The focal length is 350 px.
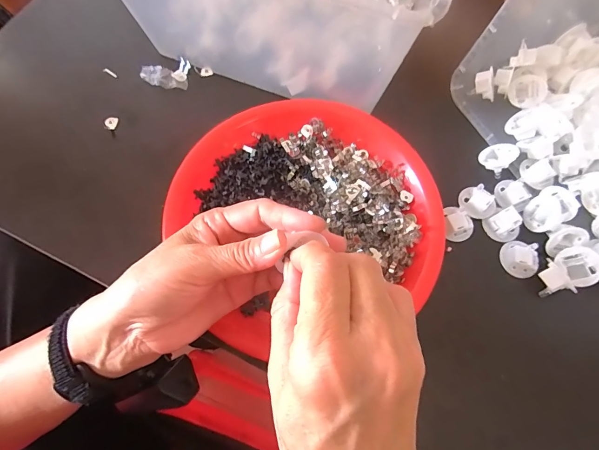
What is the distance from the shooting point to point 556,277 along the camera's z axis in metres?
0.291

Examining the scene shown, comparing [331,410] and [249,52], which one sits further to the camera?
[249,52]

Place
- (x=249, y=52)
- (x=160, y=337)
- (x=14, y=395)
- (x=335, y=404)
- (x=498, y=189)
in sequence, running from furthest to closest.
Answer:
1. (x=249, y=52)
2. (x=498, y=189)
3. (x=14, y=395)
4. (x=160, y=337)
5. (x=335, y=404)

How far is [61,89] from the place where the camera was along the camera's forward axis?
0.377 metres

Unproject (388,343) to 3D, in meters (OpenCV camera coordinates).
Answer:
(0.035, 0.046, 0.137)

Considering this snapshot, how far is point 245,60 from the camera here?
37.6 cm

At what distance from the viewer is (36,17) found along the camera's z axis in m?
0.393

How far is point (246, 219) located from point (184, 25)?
27.3 centimetres

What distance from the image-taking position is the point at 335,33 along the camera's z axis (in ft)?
1.231

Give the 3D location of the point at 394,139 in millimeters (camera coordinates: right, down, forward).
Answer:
(89, -80, 329)

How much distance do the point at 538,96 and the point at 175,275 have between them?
0.368 meters

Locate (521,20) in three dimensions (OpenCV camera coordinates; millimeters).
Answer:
(254, -234, 403)

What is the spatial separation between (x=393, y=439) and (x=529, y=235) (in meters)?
0.256

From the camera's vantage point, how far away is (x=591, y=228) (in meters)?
0.314

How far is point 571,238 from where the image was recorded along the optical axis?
309 mm

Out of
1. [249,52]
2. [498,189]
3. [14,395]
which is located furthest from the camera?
[249,52]

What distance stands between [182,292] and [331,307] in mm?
96

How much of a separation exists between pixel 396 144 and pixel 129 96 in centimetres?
28.2

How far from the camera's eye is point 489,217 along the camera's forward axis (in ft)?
1.059

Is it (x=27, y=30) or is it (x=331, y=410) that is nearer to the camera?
(x=331, y=410)

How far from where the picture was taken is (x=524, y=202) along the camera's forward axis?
32.8 cm

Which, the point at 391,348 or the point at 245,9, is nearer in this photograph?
the point at 391,348
